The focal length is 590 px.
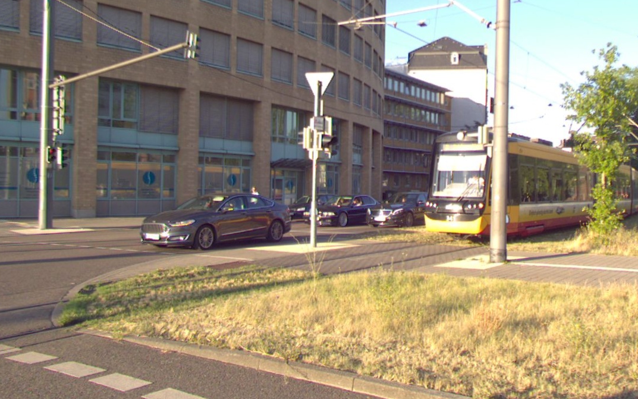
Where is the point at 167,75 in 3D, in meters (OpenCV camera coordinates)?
(-8.00, -6.47, 32.33)

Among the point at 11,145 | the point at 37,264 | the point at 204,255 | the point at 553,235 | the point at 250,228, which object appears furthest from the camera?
the point at 11,145

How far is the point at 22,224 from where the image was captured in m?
27.0

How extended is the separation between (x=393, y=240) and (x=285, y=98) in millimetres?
22828

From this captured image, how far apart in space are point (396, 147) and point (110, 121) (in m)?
51.6

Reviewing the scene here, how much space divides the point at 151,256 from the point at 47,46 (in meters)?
19.6

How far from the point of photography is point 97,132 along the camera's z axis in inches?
1186

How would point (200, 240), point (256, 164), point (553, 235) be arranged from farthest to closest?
point (256, 164) > point (553, 235) > point (200, 240)

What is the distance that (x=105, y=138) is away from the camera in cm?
3103

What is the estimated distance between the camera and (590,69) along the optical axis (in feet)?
54.7

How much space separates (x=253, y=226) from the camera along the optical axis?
16832mm

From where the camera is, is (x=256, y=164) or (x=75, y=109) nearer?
(x=75, y=109)

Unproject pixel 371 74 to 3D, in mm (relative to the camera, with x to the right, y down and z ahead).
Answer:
(4732, -10786, 52259)

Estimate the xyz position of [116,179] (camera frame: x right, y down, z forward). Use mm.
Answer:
(-10292, -1036, 31509)

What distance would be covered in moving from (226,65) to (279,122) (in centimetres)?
911

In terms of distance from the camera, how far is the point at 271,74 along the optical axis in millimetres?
37968

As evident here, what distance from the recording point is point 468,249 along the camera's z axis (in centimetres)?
1556

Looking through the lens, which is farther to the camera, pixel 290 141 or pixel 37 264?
pixel 290 141

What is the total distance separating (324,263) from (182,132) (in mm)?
23042

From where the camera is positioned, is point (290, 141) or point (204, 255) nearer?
point (204, 255)

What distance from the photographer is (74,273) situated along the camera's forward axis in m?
10.5

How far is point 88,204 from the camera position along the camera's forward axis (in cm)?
2984

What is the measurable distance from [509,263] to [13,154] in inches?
1150
